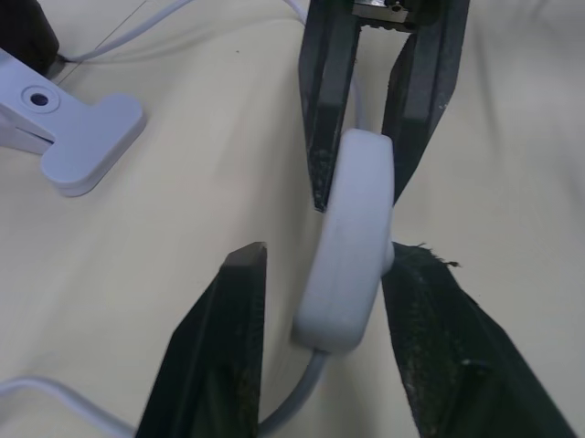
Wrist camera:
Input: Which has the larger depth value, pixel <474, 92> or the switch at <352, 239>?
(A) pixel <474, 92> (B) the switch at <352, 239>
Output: (A)
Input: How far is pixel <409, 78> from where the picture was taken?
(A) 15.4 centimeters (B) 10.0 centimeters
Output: (B)
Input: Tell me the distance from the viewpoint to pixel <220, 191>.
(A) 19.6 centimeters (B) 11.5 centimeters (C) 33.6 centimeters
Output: (A)
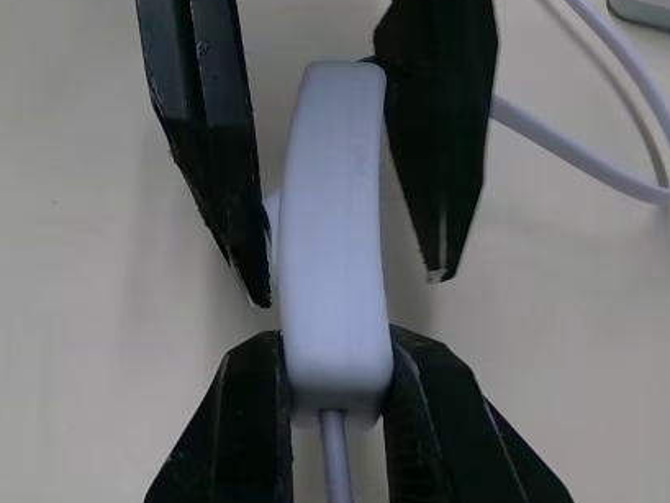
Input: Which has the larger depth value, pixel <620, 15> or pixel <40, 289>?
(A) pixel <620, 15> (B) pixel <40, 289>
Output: (A)
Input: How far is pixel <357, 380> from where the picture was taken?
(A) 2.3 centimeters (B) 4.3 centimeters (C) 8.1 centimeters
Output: (C)
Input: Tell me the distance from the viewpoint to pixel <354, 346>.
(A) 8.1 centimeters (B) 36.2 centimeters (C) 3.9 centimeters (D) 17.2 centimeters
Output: (A)
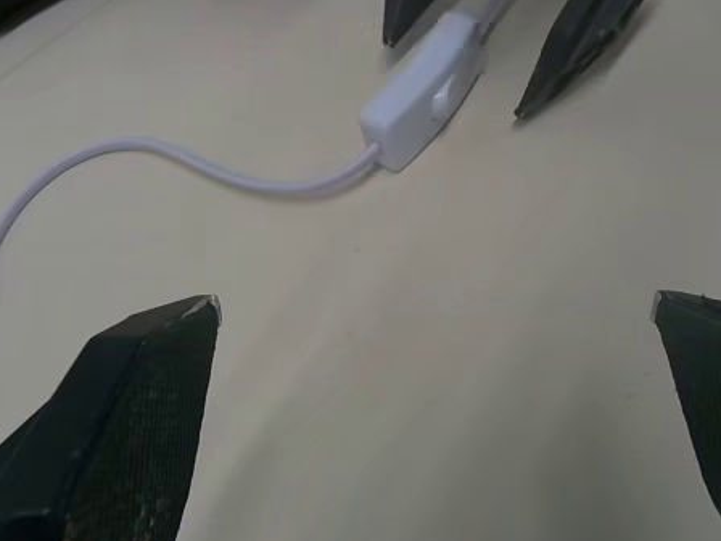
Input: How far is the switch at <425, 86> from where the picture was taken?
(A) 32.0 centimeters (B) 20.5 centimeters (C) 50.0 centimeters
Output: (B)
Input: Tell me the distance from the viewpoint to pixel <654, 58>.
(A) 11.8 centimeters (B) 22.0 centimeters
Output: (B)
